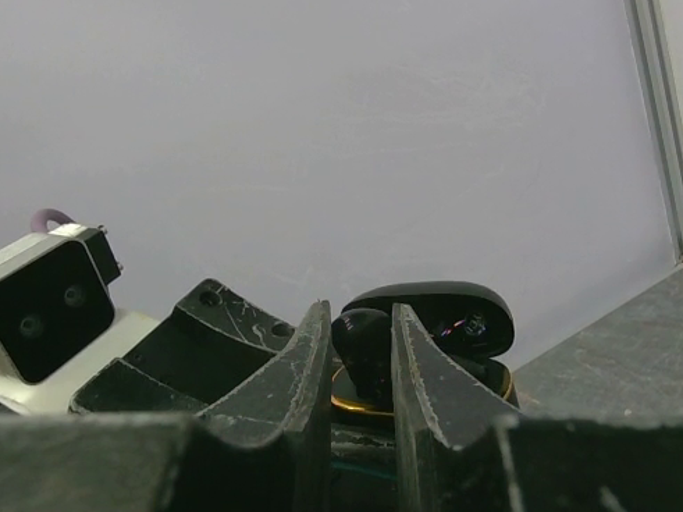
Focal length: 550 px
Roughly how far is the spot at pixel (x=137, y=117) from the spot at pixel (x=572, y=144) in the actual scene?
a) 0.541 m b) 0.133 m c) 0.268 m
a)
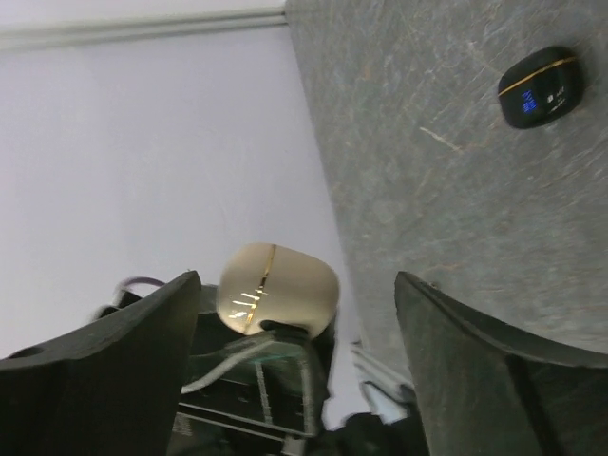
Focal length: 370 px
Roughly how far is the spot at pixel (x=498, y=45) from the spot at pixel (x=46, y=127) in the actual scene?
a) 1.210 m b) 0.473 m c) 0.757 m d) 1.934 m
c)
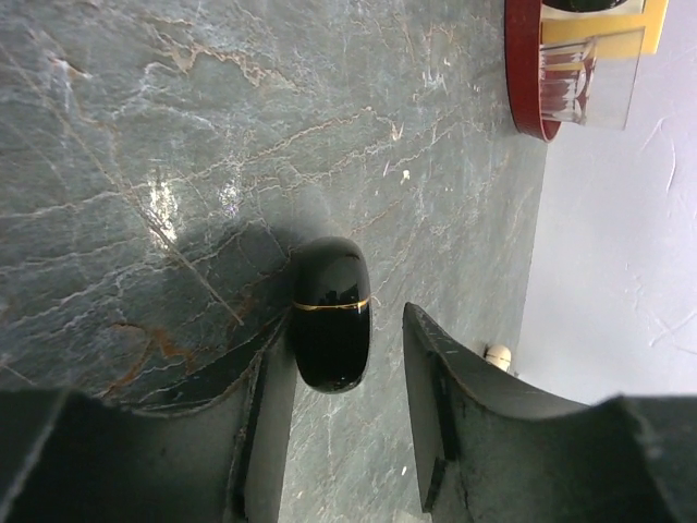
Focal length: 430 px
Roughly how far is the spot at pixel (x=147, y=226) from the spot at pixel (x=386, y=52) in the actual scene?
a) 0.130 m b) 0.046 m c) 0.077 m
a)
